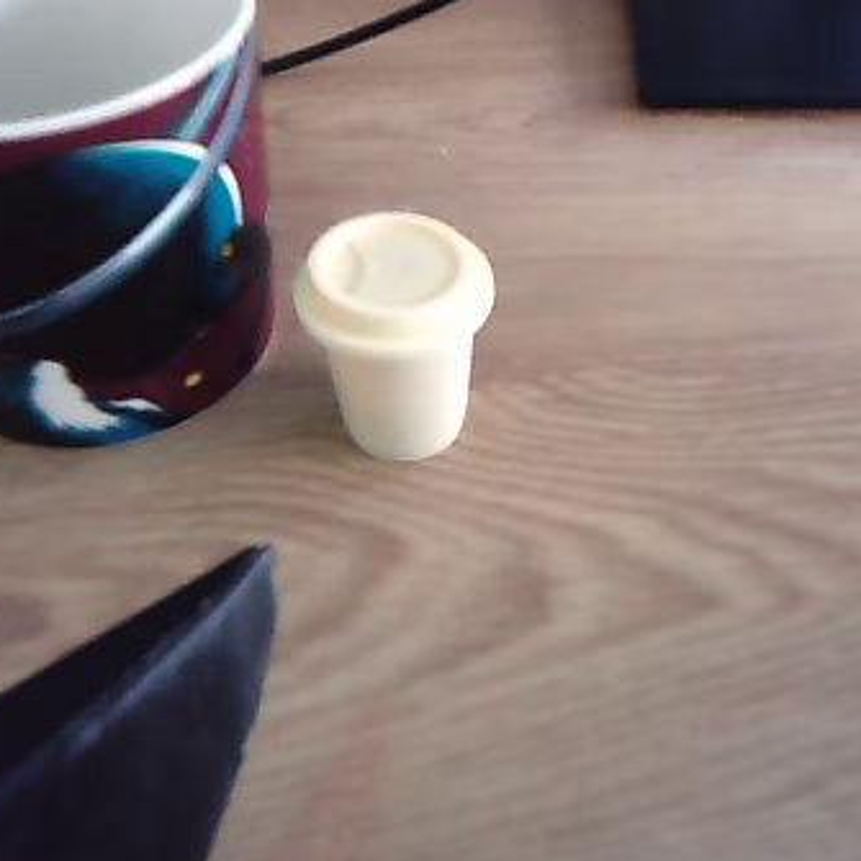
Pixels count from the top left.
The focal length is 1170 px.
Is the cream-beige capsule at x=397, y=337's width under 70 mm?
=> yes
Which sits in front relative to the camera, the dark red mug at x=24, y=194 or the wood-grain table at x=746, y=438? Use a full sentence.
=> Of the dark red mug at x=24, y=194 and the wood-grain table at x=746, y=438, the shallower in depth is the dark red mug.
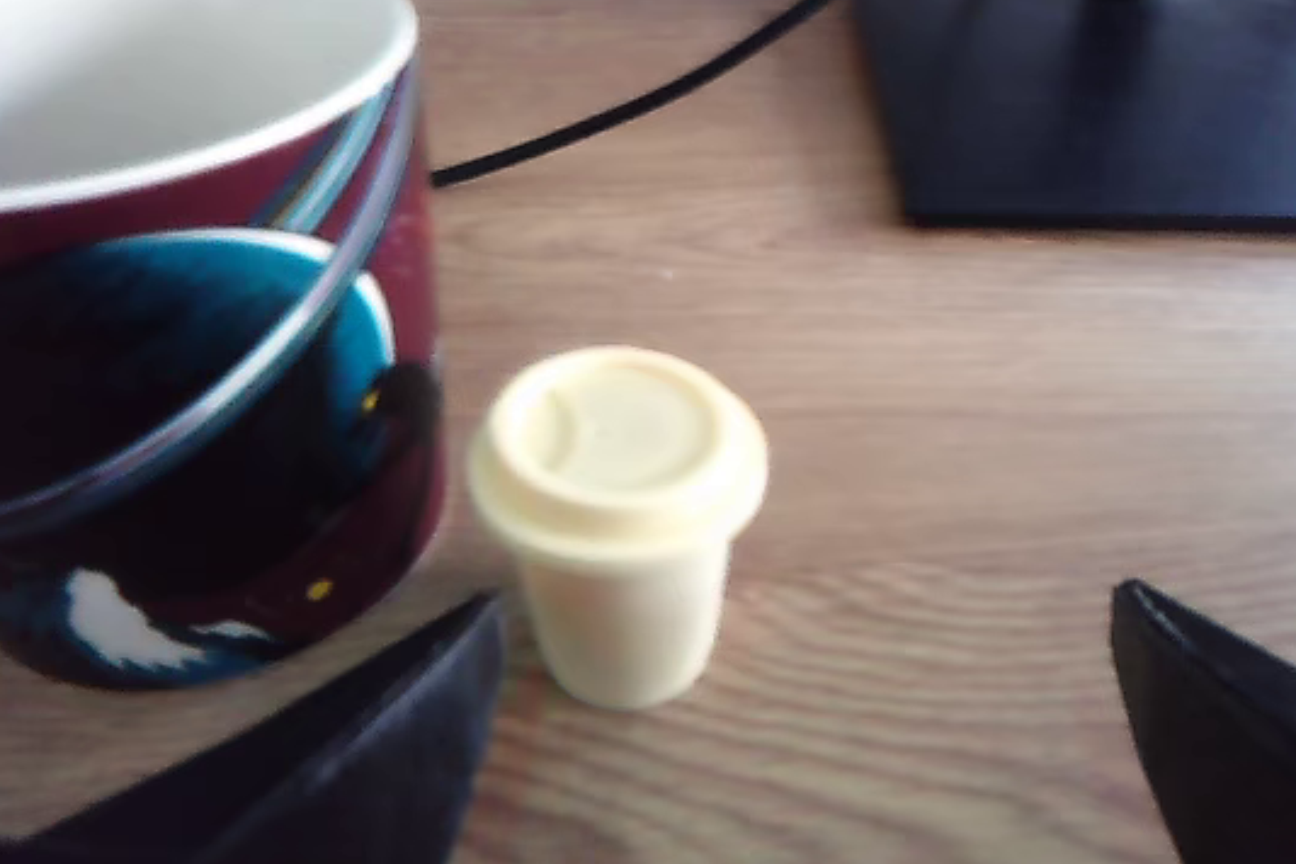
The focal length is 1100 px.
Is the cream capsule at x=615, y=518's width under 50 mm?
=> yes
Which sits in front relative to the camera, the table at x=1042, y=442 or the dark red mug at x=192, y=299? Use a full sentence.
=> Of the table at x=1042, y=442 and the dark red mug at x=192, y=299, the shallower in depth is the dark red mug.
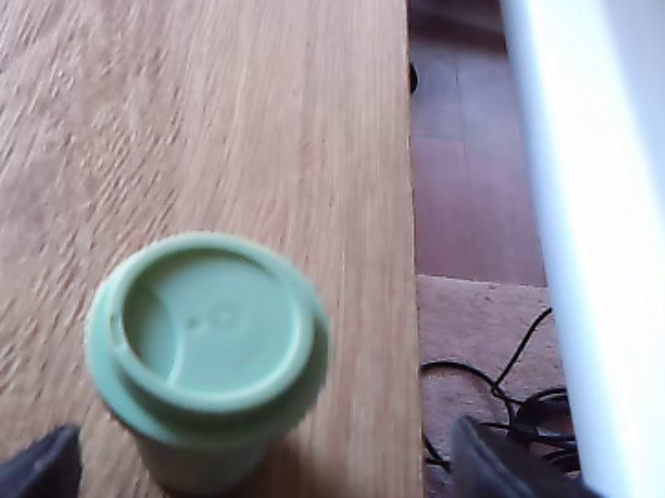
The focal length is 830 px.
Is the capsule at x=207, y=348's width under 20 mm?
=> no
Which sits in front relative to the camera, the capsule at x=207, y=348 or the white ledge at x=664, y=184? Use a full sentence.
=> Of the capsule at x=207, y=348 and the white ledge at x=664, y=184, the shallower in depth is the capsule.
